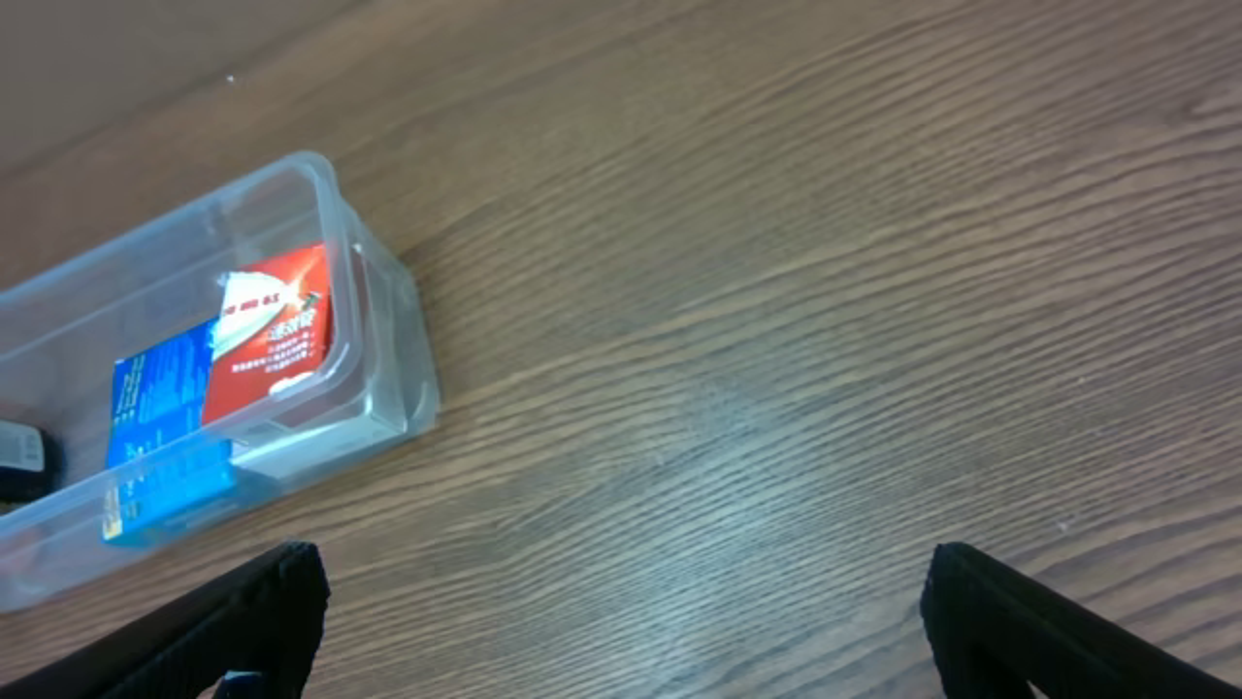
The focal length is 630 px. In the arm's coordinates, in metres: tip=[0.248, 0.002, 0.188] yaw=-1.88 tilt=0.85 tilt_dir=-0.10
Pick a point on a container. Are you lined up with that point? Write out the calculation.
Container: pixel (136, 292)
Going straight down, the gripper lands at: (724, 598)
Gap right in the picture: about -0.308 m
Gap up in the picture: about 0.157 m
Picture right, in the arm's axes = (cos(yaw), sin(yaw)) = (cos(-1.88), sin(-1.88)) = (-0.304, -0.953)
Picture up, in the arm's axes = (-sin(yaw), cos(yaw)) = (0.953, -0.304)
Move = gap right * picture right + gap up * picture up = -0.308 * (-0.304, -0.953) + 0.157 * (0.953, -0.304) = (0.243, 0.246) m
Target = tip + move = (0.248, 0.002) + (0.243, 0.246) = (0.491, 0.248) m
Length of the move = sqrt(0.243^2 + 0.246^2) = 0.346 m
Lined up (within 0.02 m)? 0.346 >= 0.02, so no
